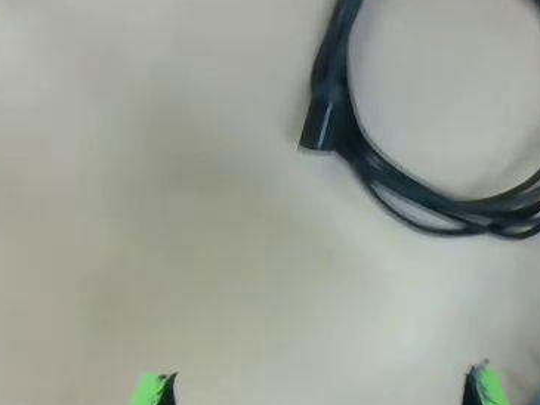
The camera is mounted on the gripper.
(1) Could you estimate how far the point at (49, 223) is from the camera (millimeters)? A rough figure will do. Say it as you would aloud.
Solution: two hundred seventy-four millimetres
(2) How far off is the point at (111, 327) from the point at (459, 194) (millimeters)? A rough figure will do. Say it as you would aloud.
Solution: two hundred millimetres
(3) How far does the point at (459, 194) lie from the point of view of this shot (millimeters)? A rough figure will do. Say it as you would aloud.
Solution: two hundred seventy-four millimetres
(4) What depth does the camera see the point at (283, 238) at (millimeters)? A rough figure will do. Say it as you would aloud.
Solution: two hundred seventy-four millimetres
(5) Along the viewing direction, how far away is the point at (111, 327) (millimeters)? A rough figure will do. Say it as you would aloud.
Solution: two hundred seventy-six millimetres
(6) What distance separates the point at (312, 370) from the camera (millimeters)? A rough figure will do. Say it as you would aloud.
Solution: two hundred seventy-seven millimetres
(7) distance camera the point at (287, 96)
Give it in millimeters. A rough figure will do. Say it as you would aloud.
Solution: two hundred seventy-two millimetres
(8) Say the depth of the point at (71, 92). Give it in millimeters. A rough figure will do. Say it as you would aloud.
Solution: two hundred seventy-two millimetres
